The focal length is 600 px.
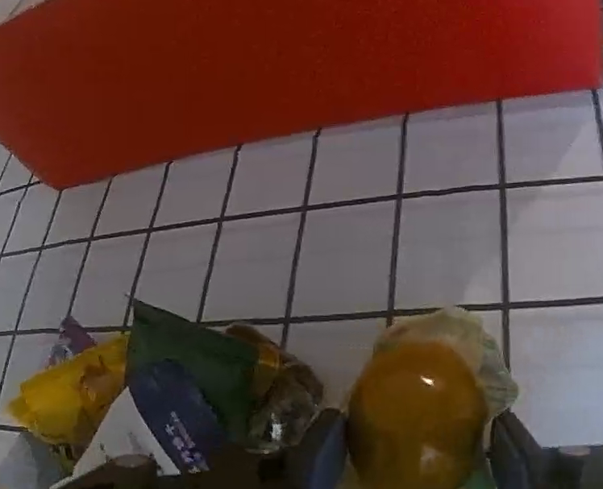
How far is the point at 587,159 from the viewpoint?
196mm

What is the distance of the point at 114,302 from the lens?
25.3cm

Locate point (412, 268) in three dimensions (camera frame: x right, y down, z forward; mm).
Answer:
(38, 8, 202)

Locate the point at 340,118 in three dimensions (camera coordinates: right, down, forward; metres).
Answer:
(0.015, -0.052, 0.246)

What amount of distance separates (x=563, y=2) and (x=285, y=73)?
10.5cm

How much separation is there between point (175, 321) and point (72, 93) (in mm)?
126

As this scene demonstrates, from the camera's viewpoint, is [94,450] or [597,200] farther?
[597,200]

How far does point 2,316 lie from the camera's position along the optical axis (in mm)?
285

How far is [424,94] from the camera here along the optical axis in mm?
227

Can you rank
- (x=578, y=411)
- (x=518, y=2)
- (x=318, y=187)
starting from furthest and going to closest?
(x=318, y=187) > (x=518, y=2) > (x=578, y=411)

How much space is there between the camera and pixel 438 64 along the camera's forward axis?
0.211m

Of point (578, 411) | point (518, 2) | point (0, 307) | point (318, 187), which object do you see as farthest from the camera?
point (0, 307)

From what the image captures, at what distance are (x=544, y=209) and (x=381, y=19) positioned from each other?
86 mm

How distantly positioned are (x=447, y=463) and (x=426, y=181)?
0.394 feet

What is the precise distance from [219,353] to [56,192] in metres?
0.199

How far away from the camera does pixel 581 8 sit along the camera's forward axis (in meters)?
0.176

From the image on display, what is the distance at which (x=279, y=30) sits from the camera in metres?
0.203

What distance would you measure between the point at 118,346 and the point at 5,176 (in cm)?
21.2

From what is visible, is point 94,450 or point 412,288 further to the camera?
point 412,288

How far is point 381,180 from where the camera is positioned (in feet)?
0.744

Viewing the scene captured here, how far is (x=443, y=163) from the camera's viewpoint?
0.220m

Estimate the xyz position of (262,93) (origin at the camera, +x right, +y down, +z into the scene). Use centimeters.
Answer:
(-1.7, -6.0, 23.5)

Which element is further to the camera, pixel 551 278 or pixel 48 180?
pixel 48 180
